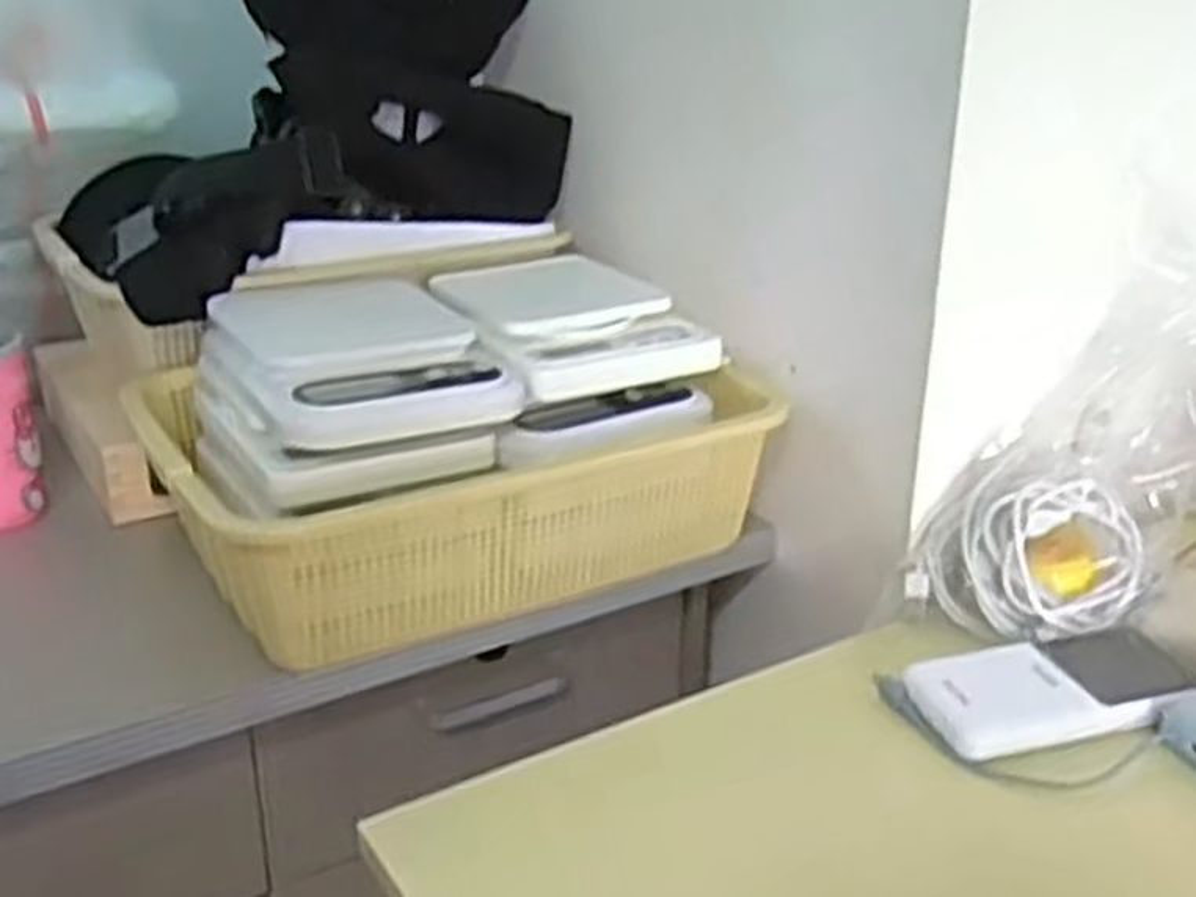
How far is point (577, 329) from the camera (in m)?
0.79
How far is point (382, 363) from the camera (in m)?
0.72
